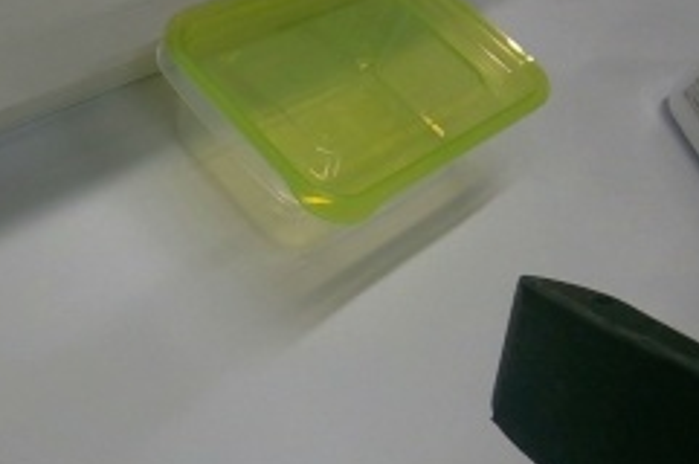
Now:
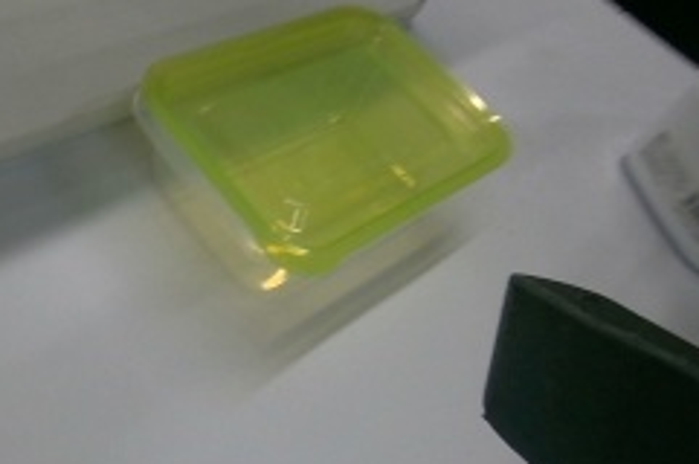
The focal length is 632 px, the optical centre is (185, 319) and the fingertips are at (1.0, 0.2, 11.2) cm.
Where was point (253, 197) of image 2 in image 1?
[285, 147]
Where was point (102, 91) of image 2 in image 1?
[125, 47]
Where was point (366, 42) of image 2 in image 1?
out of view
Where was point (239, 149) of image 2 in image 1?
[268, 100]
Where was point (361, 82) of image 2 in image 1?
[390, 28]
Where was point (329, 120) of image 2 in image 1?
[358, 67]
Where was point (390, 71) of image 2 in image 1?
[419, 15]
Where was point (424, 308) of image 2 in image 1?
[460, 260]
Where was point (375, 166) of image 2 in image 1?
[406, 114]
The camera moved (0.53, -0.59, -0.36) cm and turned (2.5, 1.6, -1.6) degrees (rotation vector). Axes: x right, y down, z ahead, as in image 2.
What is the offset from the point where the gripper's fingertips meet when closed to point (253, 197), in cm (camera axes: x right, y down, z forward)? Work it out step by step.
Match in image 1: (285, 147)
Lens distortion: small
With the camera's turn undone = (285, 147) rotated by (-2.5, -1.6, 1.6) degrees = (270, 179)
Parallax in y = 179 - 197 = -18 px
Pixels from centre = 179 - 319 = -140 px
Depth = (focal length * move down - pixels from centre * move ahead) / parallax = (632 * (-0.59) - (-140) * (-0.36)) / (-18) = (-372.88 - 50.4) / (-18) = -423.28 / (-18) = 23.5 cm
Right of the camera = (x - centre x) * depth / focal length = (253 - 185) * 23.5 / 632 = 2.5 cm
Down from the camera = (y - centre y) * depth / focal length = (197 - 319) * 23.5 / 632 = -4.5 cm
From the fingertips = (right, down, depth) - fingertips = (2.5, -4.5, 23.5) - (1.0, 0.2, 11.2) = (1.5, -4.7, 12.3) cm
Is that point where the fingertips would close? no
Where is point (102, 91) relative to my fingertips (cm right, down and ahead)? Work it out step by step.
Match in image 1: (125, 47)
Lens distortion: small, but there's too little parallax to triangulate reliably
Depth: about 29.4 cm
Right of the camera = (x - centre x) * depth / focal length = (102 - 185) * 29.4 / 632 = -3.9 cm
Down from the camera = (y - centre y) * depth / focal length = (91 - 319) * 29.4 / 632 = -10.6 cm
From the fingertips = (right, down, depth) - fingertips = (-3.9, -10.6, 29.4) - (1.0, 0.2, 11.2) = (-4.9, -10.8, 18.2) cm
Is that point where the fingertips would close? no
